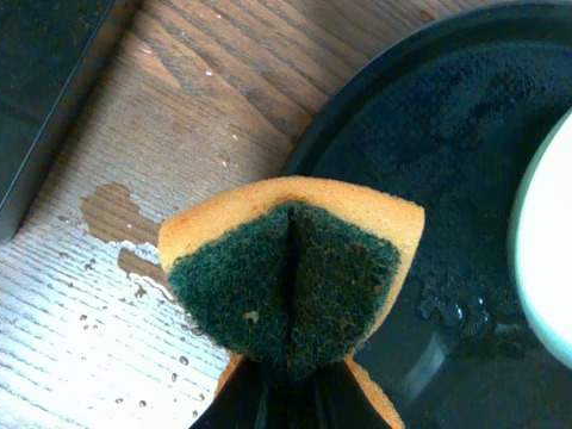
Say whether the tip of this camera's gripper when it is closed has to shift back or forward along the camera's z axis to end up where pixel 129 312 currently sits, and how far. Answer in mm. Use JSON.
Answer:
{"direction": "forward", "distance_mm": 107}

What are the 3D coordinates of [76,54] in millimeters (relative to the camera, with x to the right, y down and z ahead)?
(-104, -80, 192)

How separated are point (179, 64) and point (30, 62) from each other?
0.071 m

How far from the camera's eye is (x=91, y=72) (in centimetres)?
18.3

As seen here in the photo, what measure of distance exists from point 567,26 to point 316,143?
169mm

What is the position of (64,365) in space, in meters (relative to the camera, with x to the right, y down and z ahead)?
(-0.113, 0.077, 0.198)

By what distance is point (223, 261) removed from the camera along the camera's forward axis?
0.074 m

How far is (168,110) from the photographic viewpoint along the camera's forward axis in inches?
7.96

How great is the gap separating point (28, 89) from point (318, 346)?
19.5 cm

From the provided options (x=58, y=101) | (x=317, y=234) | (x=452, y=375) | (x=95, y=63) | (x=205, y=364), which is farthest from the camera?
(x=452, y=375)

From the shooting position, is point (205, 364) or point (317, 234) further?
point (205, 364)

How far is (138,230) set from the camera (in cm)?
20.2

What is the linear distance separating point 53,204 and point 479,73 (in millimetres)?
247

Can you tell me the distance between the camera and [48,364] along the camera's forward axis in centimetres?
19.6

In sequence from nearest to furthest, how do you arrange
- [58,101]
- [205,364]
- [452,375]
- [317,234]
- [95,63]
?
1. [317,234]
2. [58,101]
3. [95,63]
4. [205,364]
5. [452,375]

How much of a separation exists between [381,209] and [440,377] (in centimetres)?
19.6

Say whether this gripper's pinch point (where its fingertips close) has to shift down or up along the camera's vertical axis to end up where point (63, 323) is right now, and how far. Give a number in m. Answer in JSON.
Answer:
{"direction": "down", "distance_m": 0.022}

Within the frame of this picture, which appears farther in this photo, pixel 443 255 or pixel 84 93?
pixel 443 255

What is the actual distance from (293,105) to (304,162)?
37 mm

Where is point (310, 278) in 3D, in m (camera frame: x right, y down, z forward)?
(0.005, 0.012, 0.076)

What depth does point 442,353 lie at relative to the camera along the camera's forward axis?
23.1cm

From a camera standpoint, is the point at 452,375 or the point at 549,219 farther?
the point at 452,375

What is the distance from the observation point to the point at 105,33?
182 mm

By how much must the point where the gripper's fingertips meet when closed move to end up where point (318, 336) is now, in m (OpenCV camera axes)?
(0.006, -0.010, -0.021)

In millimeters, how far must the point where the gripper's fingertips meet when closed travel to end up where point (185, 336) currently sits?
129

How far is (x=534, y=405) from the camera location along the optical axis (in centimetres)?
24.4

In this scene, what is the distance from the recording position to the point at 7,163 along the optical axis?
188 millimetres
